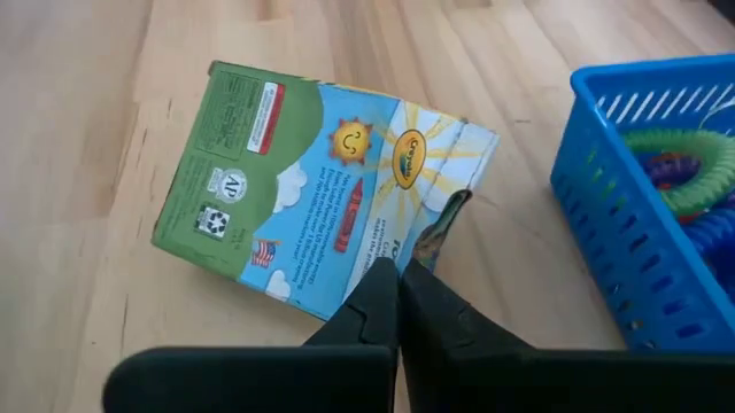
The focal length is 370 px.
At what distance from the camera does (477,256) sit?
159 millimetres

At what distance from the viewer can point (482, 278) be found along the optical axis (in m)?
0.154

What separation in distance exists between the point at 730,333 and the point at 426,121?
0.299 feet

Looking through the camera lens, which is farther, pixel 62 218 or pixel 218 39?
pixel 218 39

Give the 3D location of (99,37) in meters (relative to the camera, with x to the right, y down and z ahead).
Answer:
(-0.164, -0.106, 0.228)

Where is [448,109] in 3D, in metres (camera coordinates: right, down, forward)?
(0.046, -0.054, 0.203)

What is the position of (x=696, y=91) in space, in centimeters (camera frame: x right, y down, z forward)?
(13.3, -4.7, 14.7)

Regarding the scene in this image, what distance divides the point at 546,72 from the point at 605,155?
0.395 feet

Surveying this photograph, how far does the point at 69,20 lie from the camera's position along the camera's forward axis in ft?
0.777

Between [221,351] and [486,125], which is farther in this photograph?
[486,125]

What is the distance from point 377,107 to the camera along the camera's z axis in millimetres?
113

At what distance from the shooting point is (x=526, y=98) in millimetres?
209

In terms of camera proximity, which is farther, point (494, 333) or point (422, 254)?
point (422, 254)

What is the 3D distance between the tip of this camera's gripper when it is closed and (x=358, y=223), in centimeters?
1.9

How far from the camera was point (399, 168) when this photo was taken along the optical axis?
0.107 meters

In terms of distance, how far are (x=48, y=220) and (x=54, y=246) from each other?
14mm

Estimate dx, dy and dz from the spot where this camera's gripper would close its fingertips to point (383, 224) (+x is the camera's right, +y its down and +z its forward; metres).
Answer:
(-0.005, -0.014, 0.000)

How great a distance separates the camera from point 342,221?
11.6cm

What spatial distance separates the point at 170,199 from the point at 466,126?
0.106m

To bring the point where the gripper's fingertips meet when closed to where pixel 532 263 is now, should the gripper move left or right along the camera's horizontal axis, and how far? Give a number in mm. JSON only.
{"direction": "right", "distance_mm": 61}

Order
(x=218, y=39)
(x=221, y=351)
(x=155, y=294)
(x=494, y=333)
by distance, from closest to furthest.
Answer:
(x=221, y=351), (x=494, y=333), (x=155, y=294), (x=218, y=39)

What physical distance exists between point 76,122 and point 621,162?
24.5cm

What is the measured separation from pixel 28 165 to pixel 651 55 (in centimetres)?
35.6

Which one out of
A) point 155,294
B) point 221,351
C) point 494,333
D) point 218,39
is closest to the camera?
point 221,351

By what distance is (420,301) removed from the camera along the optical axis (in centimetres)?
7.6

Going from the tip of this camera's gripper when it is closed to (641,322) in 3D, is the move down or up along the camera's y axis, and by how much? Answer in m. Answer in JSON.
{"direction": "down", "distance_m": 0.021}

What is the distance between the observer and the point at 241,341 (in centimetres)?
13.9
